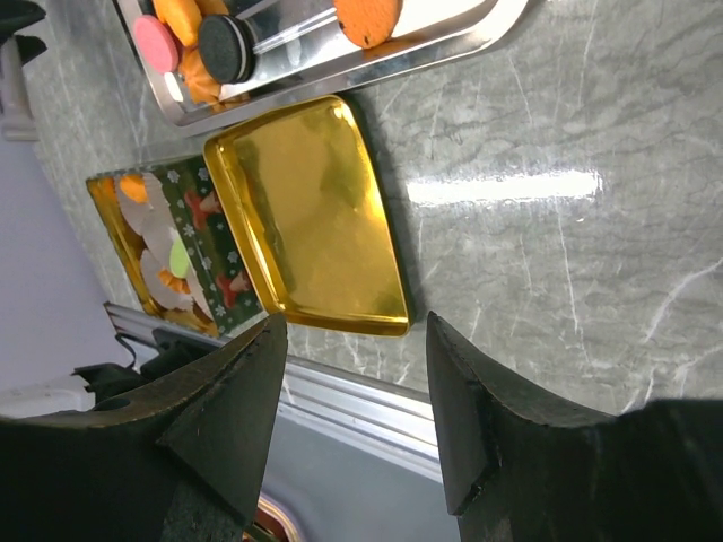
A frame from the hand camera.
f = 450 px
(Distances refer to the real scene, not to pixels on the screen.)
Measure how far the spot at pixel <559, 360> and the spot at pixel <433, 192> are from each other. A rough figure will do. Roughly 13 cm
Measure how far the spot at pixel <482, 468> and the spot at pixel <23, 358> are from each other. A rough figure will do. Roughly 88 cm
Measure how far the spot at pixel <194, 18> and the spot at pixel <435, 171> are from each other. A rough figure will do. Roughly 22 cm
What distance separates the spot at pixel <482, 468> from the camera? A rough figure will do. Roughly 7 cm
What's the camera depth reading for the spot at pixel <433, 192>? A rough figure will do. Roughly 27 cm
